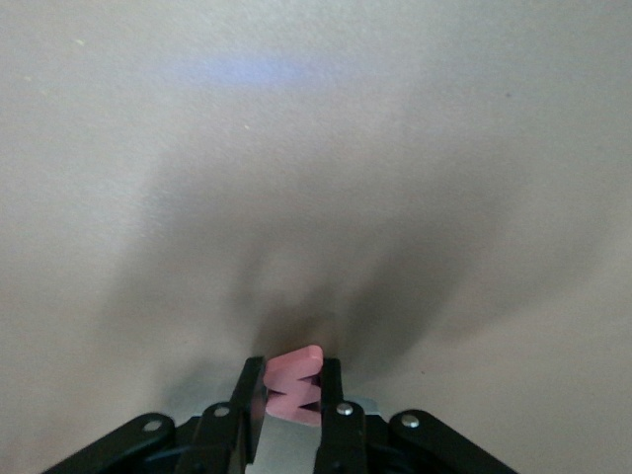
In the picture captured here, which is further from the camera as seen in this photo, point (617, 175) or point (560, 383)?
point (560, 383)

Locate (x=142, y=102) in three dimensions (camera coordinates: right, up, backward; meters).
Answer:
(-0.057, 0.044, -0.123)

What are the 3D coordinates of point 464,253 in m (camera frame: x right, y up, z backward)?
(0.054, -0.005, -0.140)

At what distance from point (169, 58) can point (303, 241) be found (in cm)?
7.3

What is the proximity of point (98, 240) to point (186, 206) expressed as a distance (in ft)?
0.12

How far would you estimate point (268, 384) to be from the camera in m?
0.15

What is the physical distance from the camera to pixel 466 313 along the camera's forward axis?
0.490 ft

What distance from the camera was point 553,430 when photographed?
16.9 cm

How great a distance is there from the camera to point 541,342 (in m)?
0.15

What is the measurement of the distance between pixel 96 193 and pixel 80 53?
0.146 feet

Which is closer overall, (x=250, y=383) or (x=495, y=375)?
(x=250, y=383)

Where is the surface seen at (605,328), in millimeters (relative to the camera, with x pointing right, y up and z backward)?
(115, -36, -151)

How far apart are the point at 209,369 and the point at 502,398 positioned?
126 millimetres

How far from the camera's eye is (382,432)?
113 mm

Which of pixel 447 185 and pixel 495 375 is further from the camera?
pixel 495 375

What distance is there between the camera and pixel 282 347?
15.5cm

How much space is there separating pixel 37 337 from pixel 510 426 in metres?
0.21

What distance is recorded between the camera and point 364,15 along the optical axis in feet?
0.37

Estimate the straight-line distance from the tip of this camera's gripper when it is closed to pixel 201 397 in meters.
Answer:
0.04

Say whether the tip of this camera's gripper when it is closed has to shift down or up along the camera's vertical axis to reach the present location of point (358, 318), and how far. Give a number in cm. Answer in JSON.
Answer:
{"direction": "up", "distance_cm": 2.8}

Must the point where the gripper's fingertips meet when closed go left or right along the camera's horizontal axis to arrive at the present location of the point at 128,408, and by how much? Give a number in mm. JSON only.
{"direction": "left", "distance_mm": 73}

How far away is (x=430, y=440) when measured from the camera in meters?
0.10

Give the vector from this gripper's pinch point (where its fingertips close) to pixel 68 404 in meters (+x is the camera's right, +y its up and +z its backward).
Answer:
(-0.099, -0.014, -0.003)

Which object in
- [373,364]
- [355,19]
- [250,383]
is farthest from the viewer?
[373,364]

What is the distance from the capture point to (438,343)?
0.15 metres

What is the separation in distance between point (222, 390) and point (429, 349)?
89 millimetres

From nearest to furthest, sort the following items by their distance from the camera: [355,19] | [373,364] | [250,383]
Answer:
[355,19] → [250,383] → [373,364]
